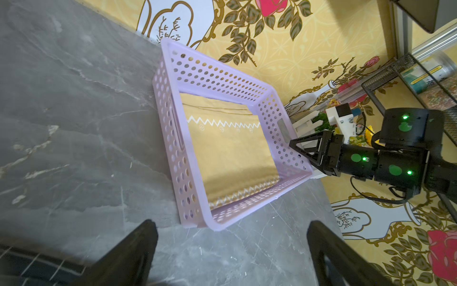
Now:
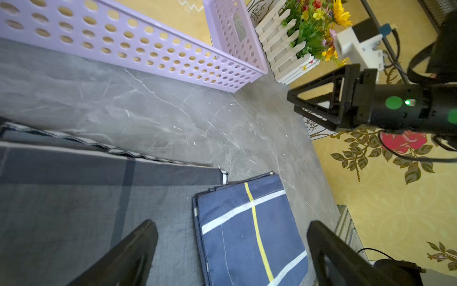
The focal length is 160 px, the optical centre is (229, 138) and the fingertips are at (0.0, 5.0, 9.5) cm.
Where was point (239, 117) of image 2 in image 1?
[280, 231]
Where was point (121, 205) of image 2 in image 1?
out of view
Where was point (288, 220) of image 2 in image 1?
out of view
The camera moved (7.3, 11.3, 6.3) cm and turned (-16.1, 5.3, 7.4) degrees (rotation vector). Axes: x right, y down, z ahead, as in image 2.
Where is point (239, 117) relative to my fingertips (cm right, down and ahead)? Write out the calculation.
In image 1: (280, 231)
Lens distortion: small, but non-square pixels can throw off triangulation
Depth by eye ~ 33.3 cm
Right of the camera ~ 2.1 cm
Down from the camera ~ -4.1 cm
From the fingertips = (right, down, depth) - fingertips = (2.1, -4.1, 33.3) - (0.0, 5.0, 9.5) = (2.1, -9.1, 23.8) cm
Would the fingertips close on that exact spot? no
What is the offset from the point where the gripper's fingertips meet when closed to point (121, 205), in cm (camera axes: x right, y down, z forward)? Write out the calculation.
In image 1: out of view, so can't triangulate
Depth by eye ~ 14.4 cm
Right of the camera ~ -9.8 cm
Down from the camera ~ 5.6 cm
From the fingertips = (right, down, depth) - fingertips = (-9.8, 5.6, 14.4) - (0.0, 5.0, 9.5) = (-9.8, 0.6, 4.9) cm
Would the fingertips close on that exact spot? no
